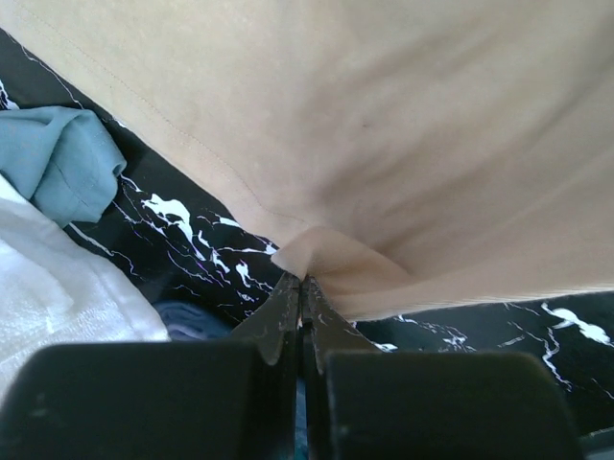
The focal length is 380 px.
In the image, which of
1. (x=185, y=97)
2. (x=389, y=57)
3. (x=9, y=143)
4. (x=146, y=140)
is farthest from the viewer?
(x=9, y=143)

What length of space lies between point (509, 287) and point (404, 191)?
6.7cm

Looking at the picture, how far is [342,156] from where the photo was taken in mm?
174

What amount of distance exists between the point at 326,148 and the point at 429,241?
6.6 centimetres

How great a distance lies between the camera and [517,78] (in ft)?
0.438

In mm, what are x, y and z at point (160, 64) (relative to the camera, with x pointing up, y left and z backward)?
(85, 74, -186)

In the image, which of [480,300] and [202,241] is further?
[202,241]

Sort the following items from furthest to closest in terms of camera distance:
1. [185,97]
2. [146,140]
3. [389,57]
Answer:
[146,140], [185,97], [389,57]

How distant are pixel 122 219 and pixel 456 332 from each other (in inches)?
9.54

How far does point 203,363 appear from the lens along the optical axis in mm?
34

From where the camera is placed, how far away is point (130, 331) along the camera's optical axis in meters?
0.215

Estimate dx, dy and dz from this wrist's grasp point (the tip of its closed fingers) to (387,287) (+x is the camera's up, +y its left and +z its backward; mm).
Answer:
(-7, -40, -34)

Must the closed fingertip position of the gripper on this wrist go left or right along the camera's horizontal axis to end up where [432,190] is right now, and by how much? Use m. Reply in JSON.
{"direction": "right", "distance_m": 0.058}

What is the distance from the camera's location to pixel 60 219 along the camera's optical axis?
0.280 metres

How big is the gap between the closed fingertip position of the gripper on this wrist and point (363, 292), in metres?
0.043

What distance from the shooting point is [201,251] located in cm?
26.2

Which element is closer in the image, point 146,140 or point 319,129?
point 319,129

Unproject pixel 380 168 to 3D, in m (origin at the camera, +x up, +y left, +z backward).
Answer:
(0.030, -0.033, -0.171)

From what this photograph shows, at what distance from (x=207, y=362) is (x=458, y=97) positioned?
0.144 metres

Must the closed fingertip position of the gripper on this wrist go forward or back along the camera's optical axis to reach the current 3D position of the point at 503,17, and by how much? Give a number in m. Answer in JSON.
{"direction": "back", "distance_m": 0.024}

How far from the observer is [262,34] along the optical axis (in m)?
0.160

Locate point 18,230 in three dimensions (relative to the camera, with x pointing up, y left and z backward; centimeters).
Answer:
(0.2, 20.5, -26.2)

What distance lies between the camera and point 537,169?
0.148 m

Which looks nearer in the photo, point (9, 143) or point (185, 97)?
point (185, 97)

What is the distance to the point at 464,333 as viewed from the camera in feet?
0.697
